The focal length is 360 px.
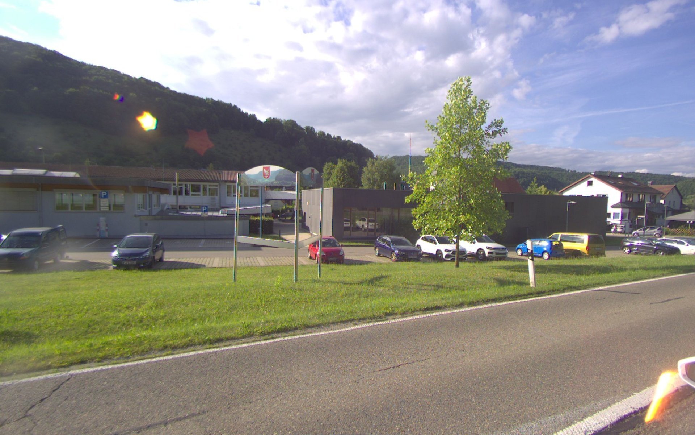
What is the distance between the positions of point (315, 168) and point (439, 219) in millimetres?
5774

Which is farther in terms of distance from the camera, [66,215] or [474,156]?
[66,215]

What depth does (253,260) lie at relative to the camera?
796 inches

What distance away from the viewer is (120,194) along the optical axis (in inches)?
1197

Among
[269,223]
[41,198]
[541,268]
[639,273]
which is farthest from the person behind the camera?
[269,223]

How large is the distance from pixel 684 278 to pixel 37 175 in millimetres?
38174

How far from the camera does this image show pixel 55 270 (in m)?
15.2

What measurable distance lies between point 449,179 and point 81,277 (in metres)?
15.0

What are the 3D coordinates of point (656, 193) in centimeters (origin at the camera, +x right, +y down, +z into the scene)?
(6166, -509, 7182)

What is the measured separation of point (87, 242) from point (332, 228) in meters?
19.4

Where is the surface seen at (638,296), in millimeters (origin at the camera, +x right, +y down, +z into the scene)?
(5801, 1475, 7172)

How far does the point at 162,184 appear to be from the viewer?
39028mm

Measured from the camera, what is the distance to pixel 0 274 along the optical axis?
14.0 meters

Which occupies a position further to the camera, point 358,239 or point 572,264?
point 358,239

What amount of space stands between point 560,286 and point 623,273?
359cm

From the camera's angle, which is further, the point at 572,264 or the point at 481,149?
the point at 481,149

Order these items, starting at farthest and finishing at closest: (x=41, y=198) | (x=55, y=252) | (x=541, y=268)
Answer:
(x=41, y=198) > (x=55, y=252) > (x=541, y=268)

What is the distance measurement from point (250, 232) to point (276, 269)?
2007 cm

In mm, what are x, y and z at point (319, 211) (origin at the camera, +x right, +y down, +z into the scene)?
(-1101, -294, 12807)

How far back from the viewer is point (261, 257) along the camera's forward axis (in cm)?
2151

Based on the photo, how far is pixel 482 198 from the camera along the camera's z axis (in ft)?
46.7

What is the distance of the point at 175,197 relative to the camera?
41769 mm

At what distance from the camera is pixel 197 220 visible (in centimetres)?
3307
